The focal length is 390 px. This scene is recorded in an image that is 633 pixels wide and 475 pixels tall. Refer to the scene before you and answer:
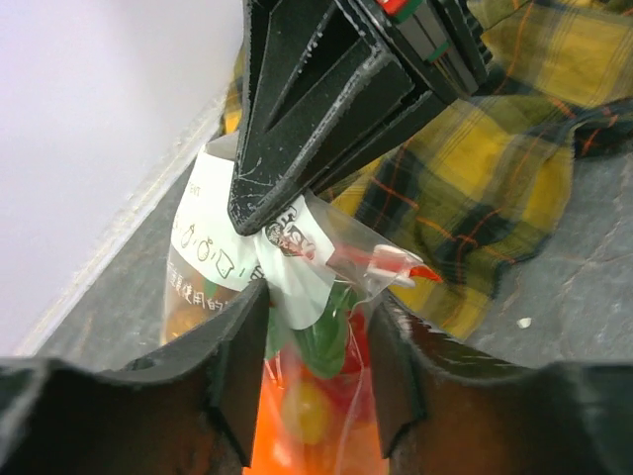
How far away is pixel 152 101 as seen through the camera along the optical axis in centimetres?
59.7

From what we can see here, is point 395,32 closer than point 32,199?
Yes

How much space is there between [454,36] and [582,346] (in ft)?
0.69

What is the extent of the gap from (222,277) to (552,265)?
22.3 centimetres

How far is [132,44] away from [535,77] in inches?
20.90

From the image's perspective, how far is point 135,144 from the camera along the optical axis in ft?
1.98

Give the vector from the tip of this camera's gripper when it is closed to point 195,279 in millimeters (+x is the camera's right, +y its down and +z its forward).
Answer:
(-49, -2, 6)

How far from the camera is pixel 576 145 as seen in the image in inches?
10.43

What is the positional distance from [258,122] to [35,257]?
2.009ft

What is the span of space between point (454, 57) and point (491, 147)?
0.21m

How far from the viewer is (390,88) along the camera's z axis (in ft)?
0.34

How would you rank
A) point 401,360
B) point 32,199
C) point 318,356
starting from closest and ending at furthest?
point 401,360 → point 318,356 → point 32,199

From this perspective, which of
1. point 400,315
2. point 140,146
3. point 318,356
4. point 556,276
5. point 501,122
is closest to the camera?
point 400,315

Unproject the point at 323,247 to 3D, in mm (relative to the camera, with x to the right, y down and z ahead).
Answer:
(0, 4, 123)

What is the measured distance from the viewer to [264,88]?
5.01 inches

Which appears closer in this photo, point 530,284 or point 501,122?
point 530,284

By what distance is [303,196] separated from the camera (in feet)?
0.42

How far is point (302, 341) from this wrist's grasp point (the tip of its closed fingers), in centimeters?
2.5

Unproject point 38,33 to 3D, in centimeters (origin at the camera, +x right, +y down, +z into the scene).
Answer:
(-36.3, -26.0, 48.7)

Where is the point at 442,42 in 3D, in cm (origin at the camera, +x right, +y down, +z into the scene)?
(3.1, -5.1, 10.0)

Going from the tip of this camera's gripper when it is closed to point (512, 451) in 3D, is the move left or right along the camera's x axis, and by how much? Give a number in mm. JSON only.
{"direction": "right", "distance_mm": 17}

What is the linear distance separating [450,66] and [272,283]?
9.0 cm

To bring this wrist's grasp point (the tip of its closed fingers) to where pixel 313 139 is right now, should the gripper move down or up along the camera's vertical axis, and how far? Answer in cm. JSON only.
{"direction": "up", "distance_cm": 4.8}

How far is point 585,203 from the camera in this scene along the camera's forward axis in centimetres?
26.8

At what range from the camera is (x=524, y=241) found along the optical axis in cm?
27.0

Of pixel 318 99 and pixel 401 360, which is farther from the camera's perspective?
pixel 318 99

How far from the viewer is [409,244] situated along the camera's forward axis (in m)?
0.31
